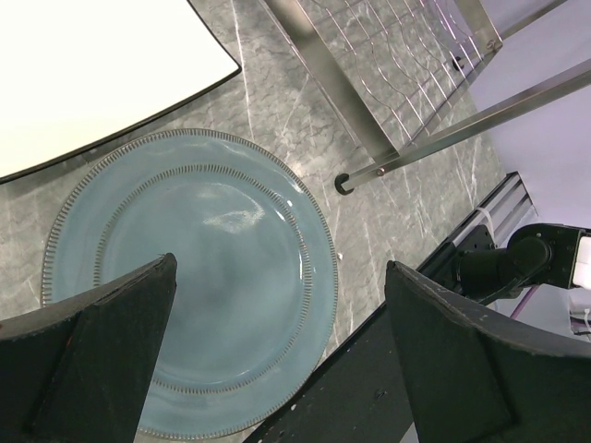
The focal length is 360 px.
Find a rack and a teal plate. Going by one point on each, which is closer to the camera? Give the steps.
Rack: pixel (392, 64), depth ≈ 50.2 cm
Teal plate: pixel (201, 196), depth ≈ 28.1 cm
Comparison: 28.1 < 50.2
Answer: teal plate
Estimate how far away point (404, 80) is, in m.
0.510
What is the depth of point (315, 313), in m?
0.311
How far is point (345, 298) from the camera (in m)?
0.374
